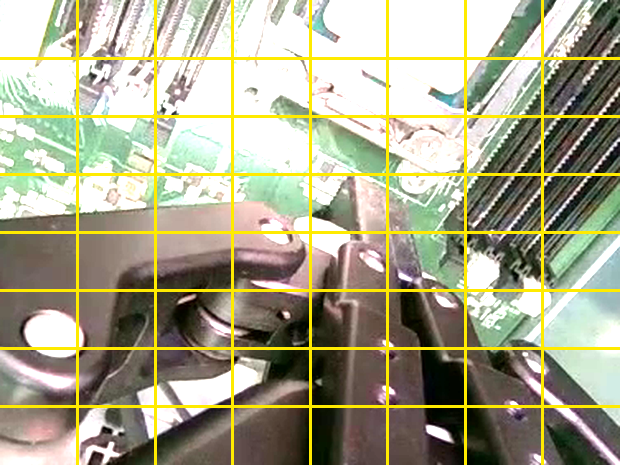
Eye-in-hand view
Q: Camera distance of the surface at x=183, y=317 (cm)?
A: 11.3 cm
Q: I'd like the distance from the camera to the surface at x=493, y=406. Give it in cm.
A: 9.4 cm
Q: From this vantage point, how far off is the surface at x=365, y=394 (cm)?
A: 8.3 cm
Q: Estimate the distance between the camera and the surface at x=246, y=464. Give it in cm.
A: 7.4 cm
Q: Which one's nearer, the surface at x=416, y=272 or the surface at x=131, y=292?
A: the surface at x=131, y=292
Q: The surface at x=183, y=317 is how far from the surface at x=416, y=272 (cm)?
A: 5.1 cm
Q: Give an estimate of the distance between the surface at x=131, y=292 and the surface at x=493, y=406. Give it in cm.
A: 5.5 cm
